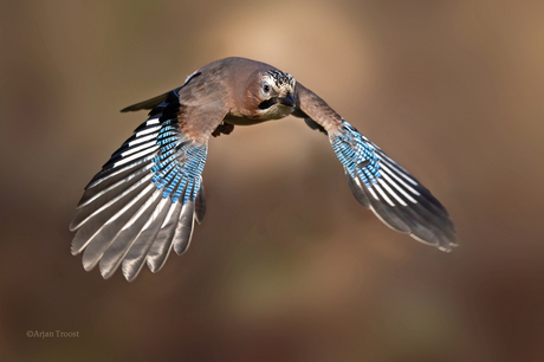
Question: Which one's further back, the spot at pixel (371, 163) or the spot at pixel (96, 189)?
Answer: The spot at pixel (371, 163).

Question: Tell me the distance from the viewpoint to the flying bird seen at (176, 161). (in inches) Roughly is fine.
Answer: 19 inches.

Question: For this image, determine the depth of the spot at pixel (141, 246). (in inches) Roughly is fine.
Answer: 17 inches.

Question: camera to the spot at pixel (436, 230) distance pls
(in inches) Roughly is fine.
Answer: 21 inches.

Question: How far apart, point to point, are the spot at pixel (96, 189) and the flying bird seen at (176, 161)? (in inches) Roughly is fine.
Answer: 3 inches.

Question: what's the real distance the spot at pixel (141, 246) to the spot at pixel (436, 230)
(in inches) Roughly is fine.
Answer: 11 inches.

